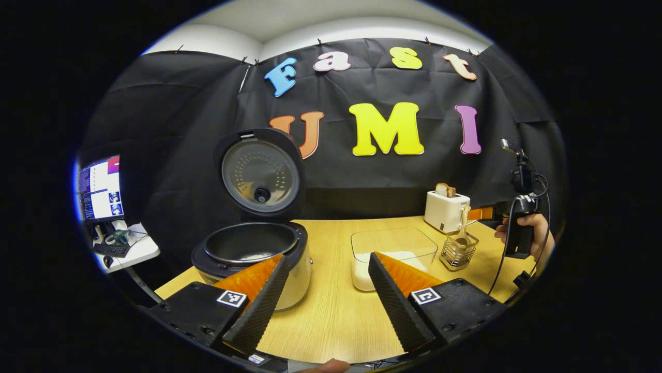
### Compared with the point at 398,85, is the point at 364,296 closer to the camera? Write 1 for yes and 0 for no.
1

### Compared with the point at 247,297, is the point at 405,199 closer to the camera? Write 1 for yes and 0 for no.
0

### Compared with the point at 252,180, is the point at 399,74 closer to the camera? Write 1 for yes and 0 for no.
0

